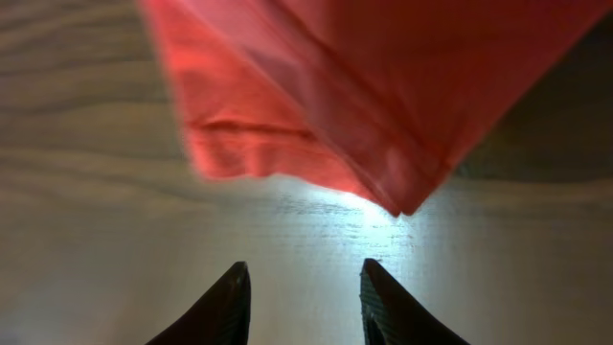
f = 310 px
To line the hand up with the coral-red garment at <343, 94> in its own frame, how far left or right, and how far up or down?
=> right 11mm, up 54mm
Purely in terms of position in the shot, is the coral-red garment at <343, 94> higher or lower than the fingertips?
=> higher
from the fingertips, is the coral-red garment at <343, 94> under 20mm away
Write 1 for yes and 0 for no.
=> 0
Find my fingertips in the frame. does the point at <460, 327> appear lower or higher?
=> lower
